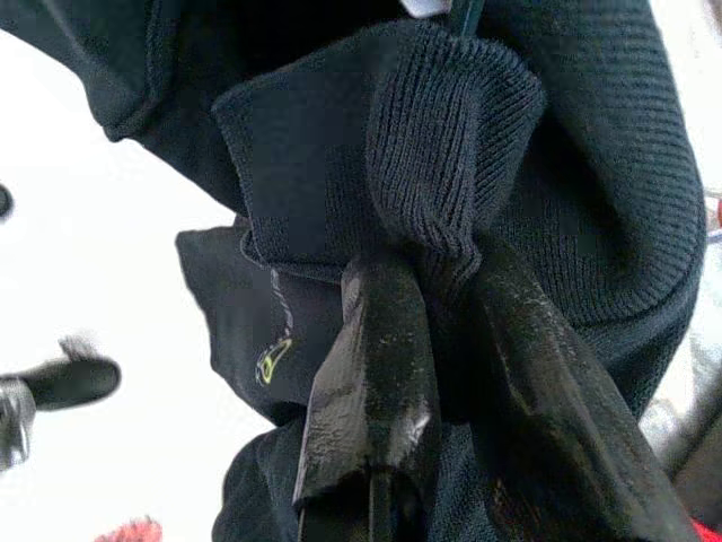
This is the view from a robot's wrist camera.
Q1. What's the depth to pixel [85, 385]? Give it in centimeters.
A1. 60.3 centimeters.

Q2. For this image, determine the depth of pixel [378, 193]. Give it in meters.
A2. 0.079 meters.

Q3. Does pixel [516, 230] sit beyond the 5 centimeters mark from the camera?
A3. Yes.

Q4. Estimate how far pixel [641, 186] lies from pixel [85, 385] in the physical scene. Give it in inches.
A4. 27.3 inches.

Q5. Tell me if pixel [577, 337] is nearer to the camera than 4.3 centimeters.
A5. No.

